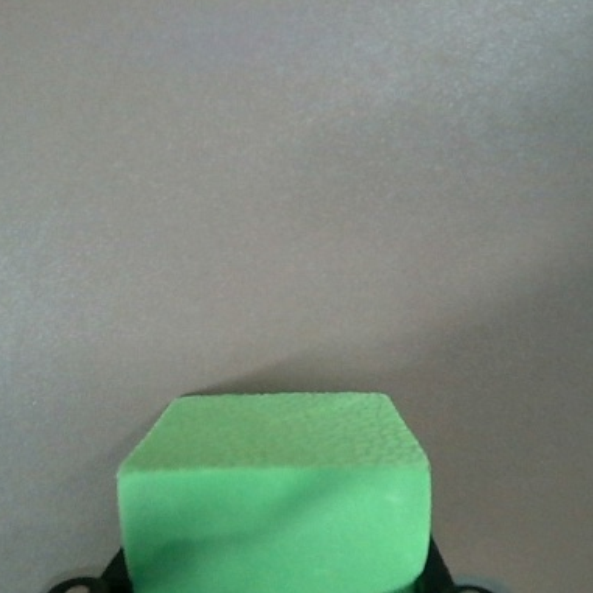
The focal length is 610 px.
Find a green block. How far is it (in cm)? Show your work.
Pixel: (276, 509)
Edges: (123, 543), (427, 543)
Apparent span = 427 - 123 = 304 px
Physical span: about 5.9 cm
Distance from the camera = focal length * physical span / apparent span = 610 * 5.9 / 304 = 11.8 cm
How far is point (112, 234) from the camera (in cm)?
16.2
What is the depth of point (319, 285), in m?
0.168
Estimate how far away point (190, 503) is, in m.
0.115
